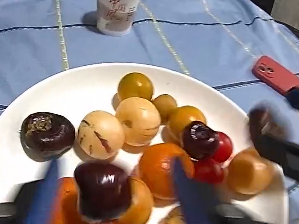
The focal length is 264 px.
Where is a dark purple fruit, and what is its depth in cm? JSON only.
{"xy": [104, 190], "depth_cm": 11.5}
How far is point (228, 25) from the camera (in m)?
0.483
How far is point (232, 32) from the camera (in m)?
0.464
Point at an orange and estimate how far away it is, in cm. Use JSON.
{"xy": [68, 220], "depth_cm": 14.9}
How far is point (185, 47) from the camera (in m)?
0.395
